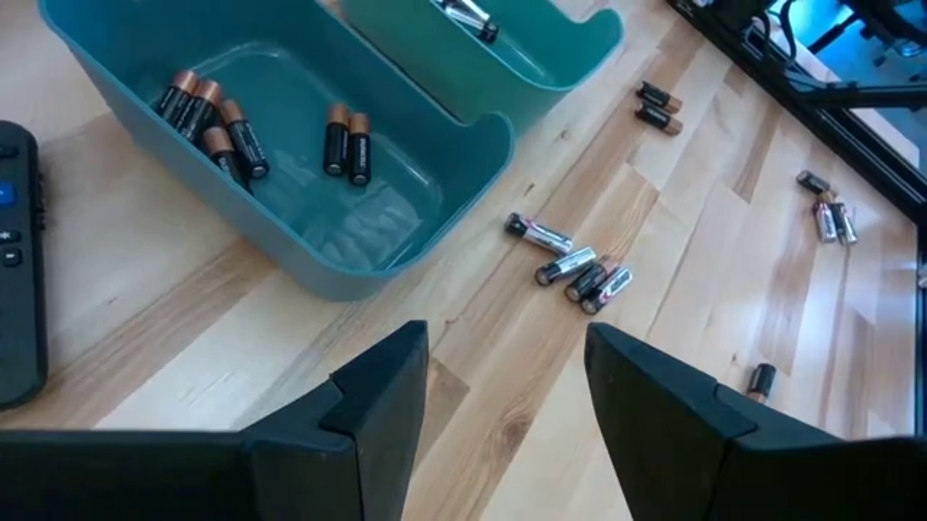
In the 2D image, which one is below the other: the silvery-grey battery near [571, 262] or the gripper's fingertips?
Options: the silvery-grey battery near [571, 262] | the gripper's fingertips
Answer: the gripper's fingertips
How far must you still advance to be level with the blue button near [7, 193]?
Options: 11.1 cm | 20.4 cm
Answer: 11.1 cm
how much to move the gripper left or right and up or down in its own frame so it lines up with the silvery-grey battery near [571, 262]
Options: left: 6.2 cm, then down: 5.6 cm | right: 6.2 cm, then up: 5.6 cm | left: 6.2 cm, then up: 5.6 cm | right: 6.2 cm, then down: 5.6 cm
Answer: right: 6.2 cm, then down: 5.6 cm
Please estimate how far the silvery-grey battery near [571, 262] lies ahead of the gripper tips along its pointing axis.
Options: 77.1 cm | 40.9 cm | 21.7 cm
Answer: 21.7 cm
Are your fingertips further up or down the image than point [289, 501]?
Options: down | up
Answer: up
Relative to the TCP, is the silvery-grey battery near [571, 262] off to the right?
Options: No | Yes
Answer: Yes
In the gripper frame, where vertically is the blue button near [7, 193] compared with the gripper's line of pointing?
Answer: up: 1.4 cm
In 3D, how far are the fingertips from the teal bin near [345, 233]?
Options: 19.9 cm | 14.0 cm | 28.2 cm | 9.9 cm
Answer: 19.9 cm
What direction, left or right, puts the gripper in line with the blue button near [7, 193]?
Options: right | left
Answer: left
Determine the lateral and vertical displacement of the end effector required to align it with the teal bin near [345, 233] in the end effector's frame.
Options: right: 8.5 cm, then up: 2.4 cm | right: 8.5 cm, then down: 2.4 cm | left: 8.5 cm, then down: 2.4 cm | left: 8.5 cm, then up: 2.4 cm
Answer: left: 8.5 cm, then down: 2.4 cm
